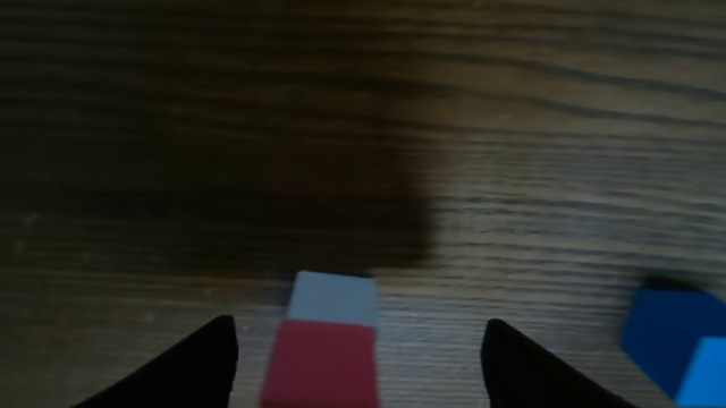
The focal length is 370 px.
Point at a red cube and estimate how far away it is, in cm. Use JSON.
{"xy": [321, 363], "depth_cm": 8.6}
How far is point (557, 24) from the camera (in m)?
0.102
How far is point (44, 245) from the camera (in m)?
0.120
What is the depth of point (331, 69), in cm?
10.5
